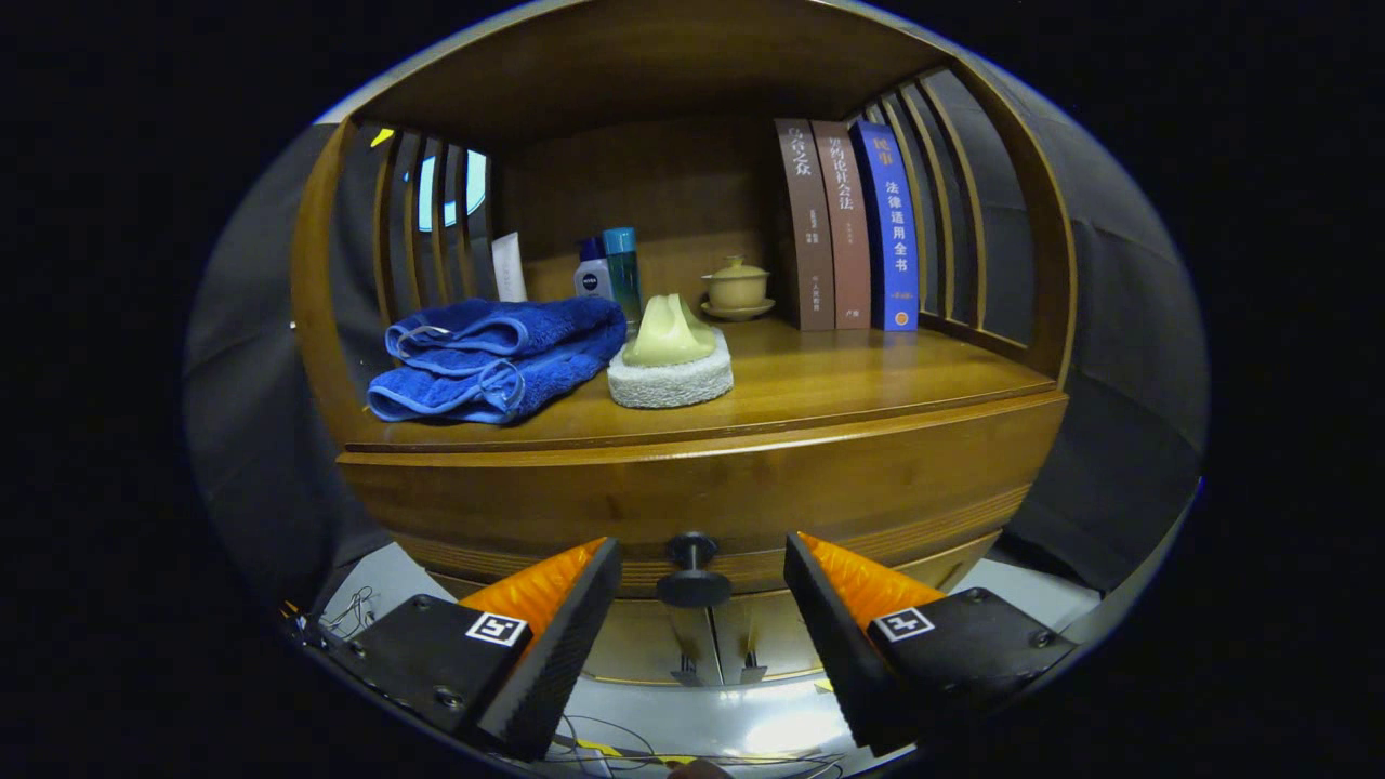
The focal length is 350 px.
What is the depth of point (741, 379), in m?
0.219
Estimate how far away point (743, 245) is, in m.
0.426
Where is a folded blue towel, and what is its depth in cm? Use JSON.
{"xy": [492, 357], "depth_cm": 20.0}
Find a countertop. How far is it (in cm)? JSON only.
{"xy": [866, 379], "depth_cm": 19.7}
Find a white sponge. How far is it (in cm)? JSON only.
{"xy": [671, 379], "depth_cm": 18.1}
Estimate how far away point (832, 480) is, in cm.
14.9
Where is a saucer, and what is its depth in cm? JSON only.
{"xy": [739, 312], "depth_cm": 38.0}
